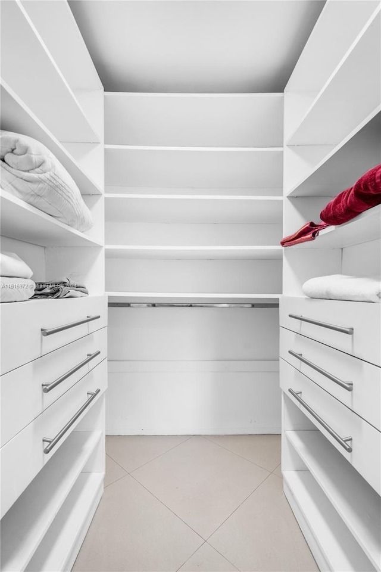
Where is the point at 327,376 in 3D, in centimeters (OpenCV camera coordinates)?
(43, 28, 87)

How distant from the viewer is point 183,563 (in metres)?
1.01

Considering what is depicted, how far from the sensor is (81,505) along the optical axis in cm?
115

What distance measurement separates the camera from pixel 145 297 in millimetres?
1931

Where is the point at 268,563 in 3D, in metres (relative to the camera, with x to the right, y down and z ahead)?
(0.29, 1.02, 1.01)

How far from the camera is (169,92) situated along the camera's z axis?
169 cm

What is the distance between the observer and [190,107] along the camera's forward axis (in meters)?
1.44

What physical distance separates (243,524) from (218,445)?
1.92 feet

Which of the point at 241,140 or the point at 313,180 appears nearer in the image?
the point at 313,180

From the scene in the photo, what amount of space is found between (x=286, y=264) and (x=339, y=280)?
561mm

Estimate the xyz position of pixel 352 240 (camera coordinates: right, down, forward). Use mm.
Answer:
(714, -201, 1214)

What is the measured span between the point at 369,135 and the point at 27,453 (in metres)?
1.30

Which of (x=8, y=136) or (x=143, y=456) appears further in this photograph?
(x=143, y=456)

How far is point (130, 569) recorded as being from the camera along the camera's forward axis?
993mm

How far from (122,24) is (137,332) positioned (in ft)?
5.43

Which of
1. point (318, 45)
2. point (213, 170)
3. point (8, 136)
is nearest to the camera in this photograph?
point (8, 136)

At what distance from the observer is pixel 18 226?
971 mm

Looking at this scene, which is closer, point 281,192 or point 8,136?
point 8,136

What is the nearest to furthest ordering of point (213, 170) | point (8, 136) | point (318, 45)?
point (8, 136) → point (318, 45) → point (213, 170)

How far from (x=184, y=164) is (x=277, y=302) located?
1.10m

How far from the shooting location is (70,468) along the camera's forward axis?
1127 millimetres

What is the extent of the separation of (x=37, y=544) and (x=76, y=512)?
37 centimetres

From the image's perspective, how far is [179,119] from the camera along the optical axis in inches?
60.1
